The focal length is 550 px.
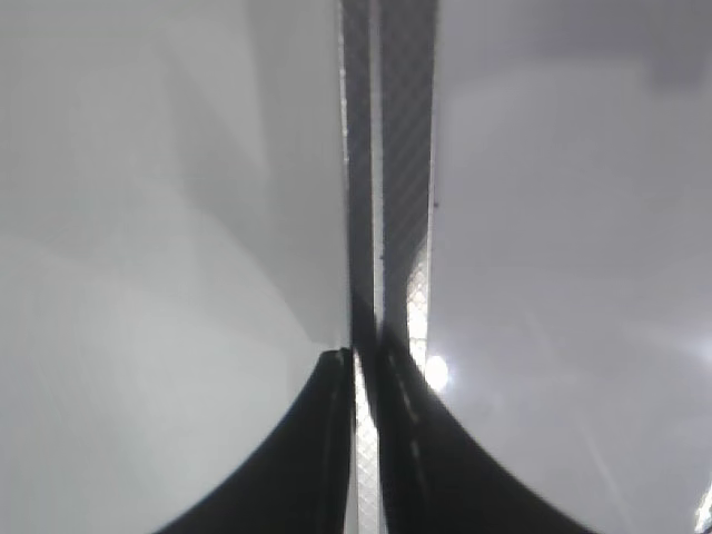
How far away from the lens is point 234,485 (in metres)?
0.071

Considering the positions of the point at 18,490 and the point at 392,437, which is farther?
the point at 18,490

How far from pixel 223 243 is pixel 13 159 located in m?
0.050

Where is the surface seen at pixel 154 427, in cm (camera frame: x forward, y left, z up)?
(16.4, 6.0, -5.3)

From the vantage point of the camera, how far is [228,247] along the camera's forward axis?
137 mm

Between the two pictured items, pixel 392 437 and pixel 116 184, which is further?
pixel 116 184

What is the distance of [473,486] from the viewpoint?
70mm

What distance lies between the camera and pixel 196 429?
0.541 ft

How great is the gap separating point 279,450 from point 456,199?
0.072 metres

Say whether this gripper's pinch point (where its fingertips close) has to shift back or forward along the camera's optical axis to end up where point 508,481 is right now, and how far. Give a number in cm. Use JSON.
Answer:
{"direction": "back", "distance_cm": 4.8}

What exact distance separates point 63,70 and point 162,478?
4.88 inches

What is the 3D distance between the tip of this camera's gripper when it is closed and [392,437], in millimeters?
30

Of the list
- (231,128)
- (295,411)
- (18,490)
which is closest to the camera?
(295,411)

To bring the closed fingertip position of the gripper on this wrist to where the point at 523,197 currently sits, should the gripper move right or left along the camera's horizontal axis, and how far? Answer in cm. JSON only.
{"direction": "right", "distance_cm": 3.7}

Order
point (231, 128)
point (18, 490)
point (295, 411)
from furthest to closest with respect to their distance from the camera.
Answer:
1. point (18, 490)
2. point (231, 128)
3. point (295, 411)

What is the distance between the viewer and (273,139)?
12.5cm

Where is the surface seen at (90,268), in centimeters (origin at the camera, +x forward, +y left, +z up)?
(13.9, 6.7, -0.5)

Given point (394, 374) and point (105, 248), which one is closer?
point (394, 374)

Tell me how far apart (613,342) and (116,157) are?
0.438 feet

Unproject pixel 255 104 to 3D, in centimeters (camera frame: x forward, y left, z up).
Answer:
(12.2, 2.2, 3.2)

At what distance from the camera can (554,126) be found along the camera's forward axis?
4.78 inches

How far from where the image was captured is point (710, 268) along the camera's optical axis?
0.451 ft

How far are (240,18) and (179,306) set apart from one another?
0.074 meters

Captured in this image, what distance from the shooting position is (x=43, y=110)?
12.1 cm

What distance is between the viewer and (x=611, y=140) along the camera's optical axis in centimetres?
12.3

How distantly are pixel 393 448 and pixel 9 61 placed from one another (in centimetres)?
11.0

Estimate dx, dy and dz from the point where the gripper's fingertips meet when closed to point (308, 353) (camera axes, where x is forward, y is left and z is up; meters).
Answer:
(0.032, 0.015, 0.003)
